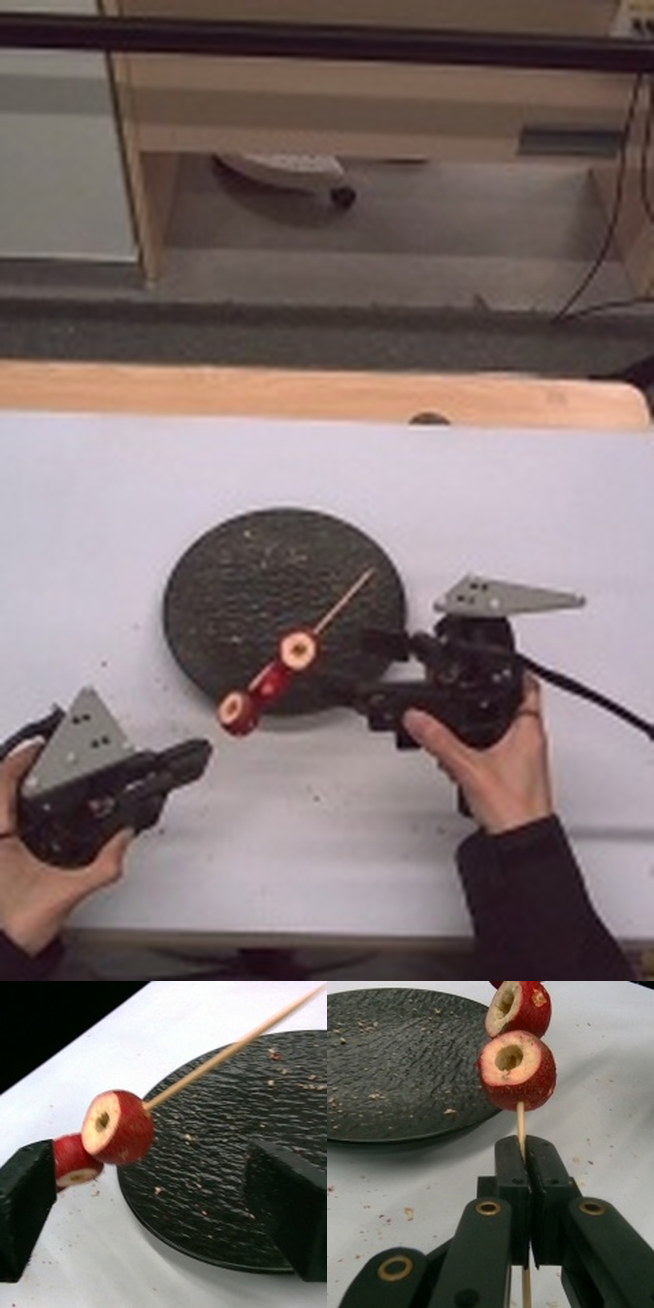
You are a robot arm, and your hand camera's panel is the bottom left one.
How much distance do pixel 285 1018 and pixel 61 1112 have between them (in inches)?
10.49

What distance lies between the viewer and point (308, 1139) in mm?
201

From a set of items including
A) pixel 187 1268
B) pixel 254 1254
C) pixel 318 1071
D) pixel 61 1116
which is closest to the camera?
pixel 254 1254

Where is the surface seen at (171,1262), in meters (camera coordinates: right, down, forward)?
(0.004, 0.073, 0.186)

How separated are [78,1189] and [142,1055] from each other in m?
0.21

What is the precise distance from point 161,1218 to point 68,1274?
82mm

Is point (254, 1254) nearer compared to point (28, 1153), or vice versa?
point (28, 1153)

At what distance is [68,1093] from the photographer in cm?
39.1

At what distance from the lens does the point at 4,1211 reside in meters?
0.06

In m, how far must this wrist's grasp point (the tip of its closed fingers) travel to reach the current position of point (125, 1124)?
0.02

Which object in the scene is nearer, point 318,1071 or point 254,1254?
point 254,1254

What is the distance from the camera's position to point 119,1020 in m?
0.51

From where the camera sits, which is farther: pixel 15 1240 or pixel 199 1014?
pixel 199 1014

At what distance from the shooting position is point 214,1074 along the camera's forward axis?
0.893 feet

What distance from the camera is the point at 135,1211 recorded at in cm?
19.2

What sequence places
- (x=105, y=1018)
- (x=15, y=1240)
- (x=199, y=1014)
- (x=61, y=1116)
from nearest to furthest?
(x=15, y=1240)
(x=61, y=1116)
(x=199, y=1014)
(x=105, y=1018)

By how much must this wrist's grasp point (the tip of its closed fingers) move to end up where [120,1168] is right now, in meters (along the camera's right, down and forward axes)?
(-0.028, 0.012, 0.112)

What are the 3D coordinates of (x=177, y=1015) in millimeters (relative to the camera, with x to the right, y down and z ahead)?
(19, -185, 430)

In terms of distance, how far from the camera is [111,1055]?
42.3 centimetres

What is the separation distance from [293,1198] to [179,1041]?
0.32 m

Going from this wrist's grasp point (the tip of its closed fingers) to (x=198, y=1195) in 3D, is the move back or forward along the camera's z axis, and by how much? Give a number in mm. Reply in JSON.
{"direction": "forward", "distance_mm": 85}

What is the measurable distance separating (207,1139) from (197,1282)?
102mm

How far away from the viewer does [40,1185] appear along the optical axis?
0.268 feet

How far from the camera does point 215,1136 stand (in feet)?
0.76

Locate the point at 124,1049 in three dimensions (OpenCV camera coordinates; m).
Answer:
(-0.056, -0.135, 0.419)

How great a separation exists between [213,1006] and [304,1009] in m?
0.12

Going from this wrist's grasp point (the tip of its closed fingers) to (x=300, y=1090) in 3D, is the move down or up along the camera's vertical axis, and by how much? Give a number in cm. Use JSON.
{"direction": "up", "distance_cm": 4.6}
